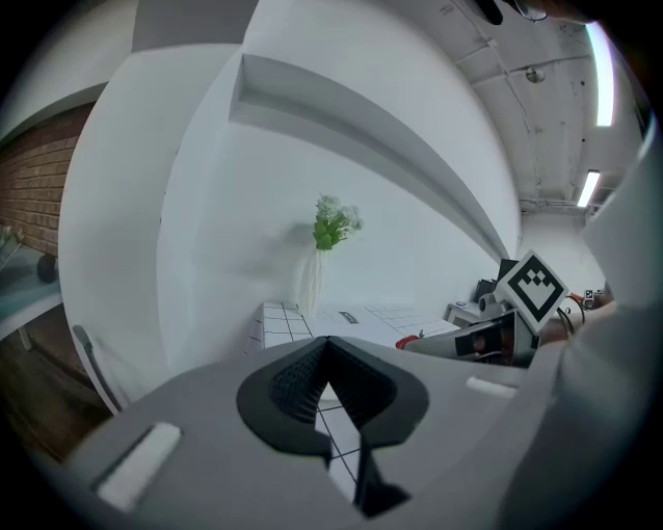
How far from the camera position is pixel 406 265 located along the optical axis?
2.393 feet

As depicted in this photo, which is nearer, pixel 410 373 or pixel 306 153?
pixel 410 373

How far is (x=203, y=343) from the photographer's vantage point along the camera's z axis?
42.4cm

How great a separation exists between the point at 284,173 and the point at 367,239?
1.255 ft

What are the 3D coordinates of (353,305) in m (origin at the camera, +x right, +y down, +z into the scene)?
(0.093, 0.167, 0.640)

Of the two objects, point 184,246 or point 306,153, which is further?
point 306,153

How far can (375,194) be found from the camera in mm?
581

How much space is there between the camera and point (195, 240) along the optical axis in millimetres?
370

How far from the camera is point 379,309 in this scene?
663 millimetres

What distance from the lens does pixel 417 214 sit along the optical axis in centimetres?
69.8

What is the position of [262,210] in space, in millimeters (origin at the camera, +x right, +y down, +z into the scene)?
(-208, -165, 436)

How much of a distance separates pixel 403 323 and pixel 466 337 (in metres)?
0.495

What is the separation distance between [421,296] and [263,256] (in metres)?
0.855

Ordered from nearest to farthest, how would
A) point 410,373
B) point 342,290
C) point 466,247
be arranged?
1. point 410,373
2. point 342,290
3. point 466,247

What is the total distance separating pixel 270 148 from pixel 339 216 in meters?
0.318

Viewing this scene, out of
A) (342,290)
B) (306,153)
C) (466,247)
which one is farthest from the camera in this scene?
(466,247)

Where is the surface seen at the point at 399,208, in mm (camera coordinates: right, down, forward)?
(302, -252, 642)

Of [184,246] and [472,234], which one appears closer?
[184,246]

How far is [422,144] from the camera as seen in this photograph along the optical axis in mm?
477

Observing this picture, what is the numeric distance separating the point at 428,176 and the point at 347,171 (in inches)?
19.53

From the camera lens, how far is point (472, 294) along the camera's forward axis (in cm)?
127.8

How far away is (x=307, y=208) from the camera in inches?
19.27

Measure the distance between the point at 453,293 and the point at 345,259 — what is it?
41.26 inches
